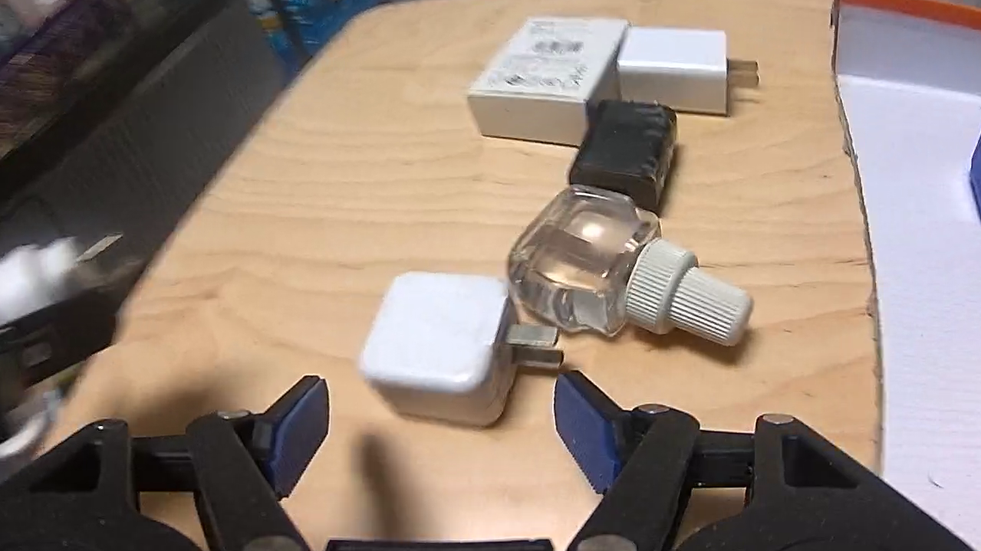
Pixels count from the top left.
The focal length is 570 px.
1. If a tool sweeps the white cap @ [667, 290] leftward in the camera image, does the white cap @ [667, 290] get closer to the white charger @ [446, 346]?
Yes
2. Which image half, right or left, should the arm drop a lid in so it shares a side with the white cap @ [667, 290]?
Right
